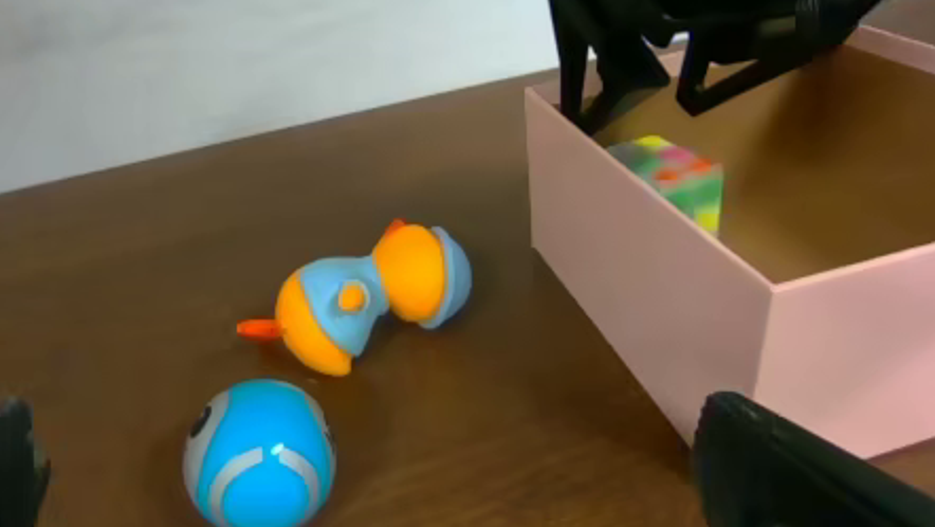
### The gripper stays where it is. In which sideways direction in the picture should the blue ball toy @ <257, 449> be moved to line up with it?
Right.

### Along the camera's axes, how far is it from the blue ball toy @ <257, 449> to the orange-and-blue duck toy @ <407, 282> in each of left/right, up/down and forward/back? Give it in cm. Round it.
Right: 6 centimeters, up: 5 centimeters and forward: 10 centimeters.

